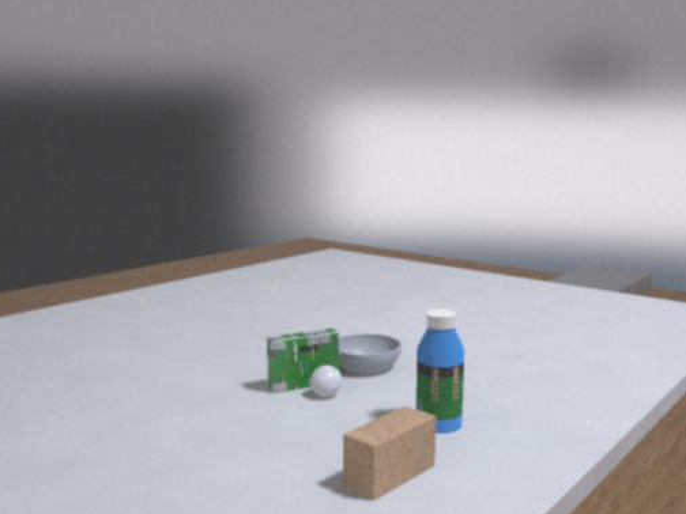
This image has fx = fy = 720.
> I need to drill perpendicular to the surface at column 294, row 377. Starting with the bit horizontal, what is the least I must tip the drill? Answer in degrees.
0°
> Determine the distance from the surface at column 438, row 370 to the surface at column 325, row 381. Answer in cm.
15.6 centimetres
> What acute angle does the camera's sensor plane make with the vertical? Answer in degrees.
11°
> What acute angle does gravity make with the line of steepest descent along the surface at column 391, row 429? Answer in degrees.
88°
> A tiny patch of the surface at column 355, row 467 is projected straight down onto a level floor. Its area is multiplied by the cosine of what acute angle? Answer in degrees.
90°
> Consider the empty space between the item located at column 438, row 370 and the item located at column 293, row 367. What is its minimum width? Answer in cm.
14.1 centimetres
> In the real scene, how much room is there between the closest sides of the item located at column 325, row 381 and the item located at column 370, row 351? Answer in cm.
4.5 centimetres
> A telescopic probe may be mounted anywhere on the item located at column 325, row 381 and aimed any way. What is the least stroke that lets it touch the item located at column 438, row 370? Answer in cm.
10.6 centimetres
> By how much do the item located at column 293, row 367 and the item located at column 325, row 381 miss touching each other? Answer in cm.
1.5 centimetres
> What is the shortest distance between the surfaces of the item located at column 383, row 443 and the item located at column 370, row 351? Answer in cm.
20.5 centimetres
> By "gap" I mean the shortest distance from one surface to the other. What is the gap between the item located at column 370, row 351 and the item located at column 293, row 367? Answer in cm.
0.9 centimetres
